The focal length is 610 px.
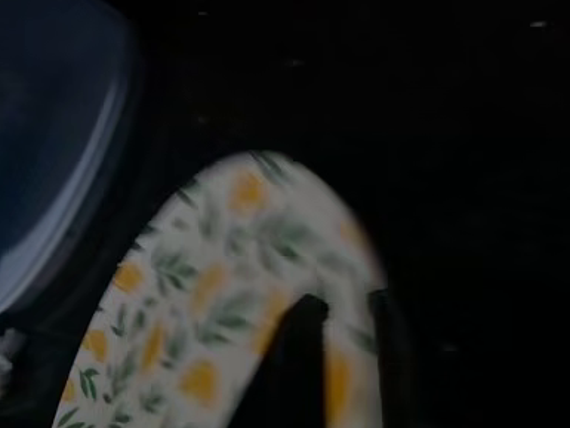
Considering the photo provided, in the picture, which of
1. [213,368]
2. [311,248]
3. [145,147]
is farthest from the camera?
[145,147]

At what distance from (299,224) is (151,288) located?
0.093 metres

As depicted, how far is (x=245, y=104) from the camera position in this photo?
0.250 m

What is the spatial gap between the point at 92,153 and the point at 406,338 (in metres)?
0.299

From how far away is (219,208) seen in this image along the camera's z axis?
199 millimetres

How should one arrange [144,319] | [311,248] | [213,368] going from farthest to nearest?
[144,319] → [213,368] → [311,248]

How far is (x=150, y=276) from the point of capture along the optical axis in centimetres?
23.2

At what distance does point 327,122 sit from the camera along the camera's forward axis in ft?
0.668

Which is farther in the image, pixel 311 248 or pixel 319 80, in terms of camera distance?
pixel 319 80

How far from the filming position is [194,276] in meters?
0.208

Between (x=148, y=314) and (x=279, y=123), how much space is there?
87mm

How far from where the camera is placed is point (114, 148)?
0.356 m

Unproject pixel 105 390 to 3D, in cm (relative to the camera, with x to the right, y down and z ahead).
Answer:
(-7.0, 6.9, 23.5)

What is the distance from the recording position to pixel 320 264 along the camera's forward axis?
0.146 metres

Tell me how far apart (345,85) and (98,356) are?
14.7 centimetres

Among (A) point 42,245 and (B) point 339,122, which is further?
(A) point 42,245

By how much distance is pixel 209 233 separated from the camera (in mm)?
203

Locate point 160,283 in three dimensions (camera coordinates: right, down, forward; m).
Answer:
(-0.046, 0.026, 0.225)

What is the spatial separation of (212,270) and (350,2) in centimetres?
10.6

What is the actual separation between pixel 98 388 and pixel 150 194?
0.105 meters

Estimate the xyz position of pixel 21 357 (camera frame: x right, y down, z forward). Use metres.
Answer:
(-0.168, 0.092, 0.384)

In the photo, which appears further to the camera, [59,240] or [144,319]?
[59,240]

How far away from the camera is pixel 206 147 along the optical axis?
0.885ft
